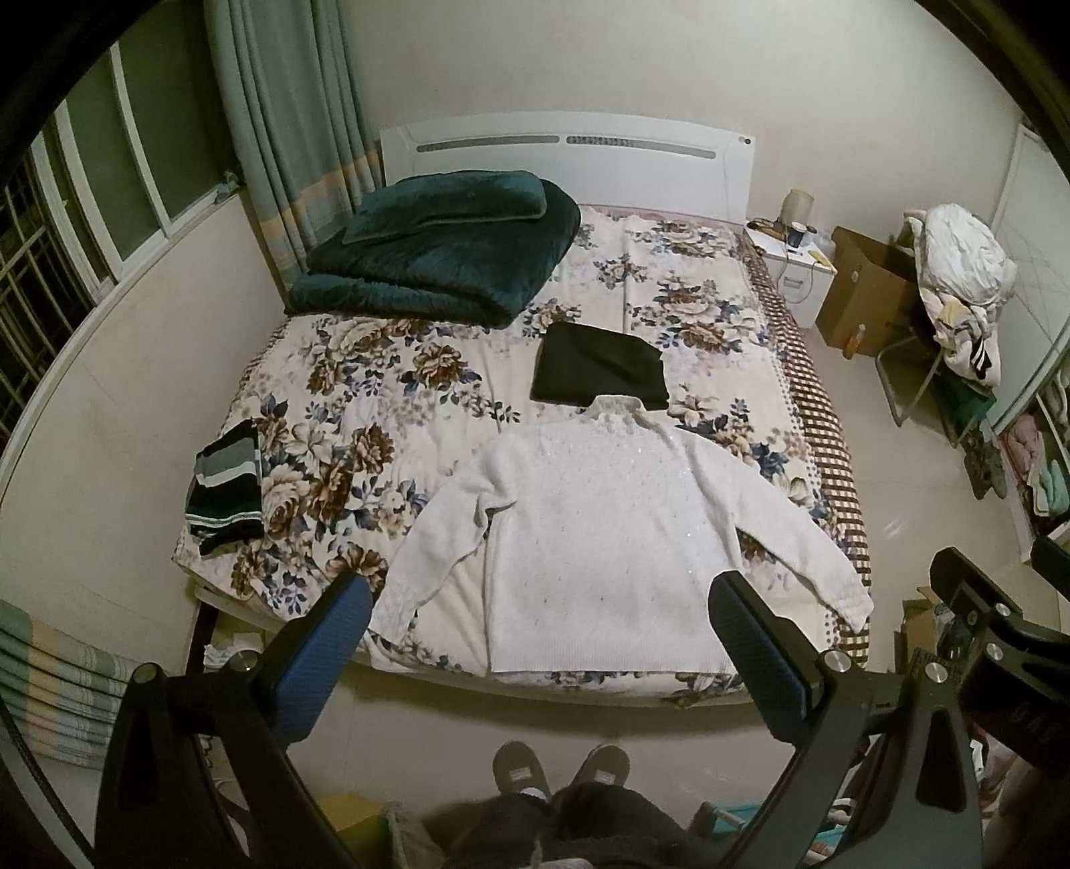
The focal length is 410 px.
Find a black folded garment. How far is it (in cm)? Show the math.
Position in the image: (599, 368)
Endpoints: (535, 360), (664, 375)
Size in the image = sqrt((664 - 535)^2 + (375 - 360)^2) = 130 px
True size ≈ 31.6 cm
Depth = focal length * true size / size in the image = 410 * 31.6 / 130 = 99.7 cm
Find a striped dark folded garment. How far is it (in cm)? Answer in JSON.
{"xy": [225, 492], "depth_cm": 76.2}
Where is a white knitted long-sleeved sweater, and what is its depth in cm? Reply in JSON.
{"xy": [602, 535], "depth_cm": 74.6}
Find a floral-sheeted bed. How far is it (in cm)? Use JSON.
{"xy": [348, 375], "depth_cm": 102.2}
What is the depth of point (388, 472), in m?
0.85
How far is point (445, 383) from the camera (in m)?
0.99
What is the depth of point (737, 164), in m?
1.41
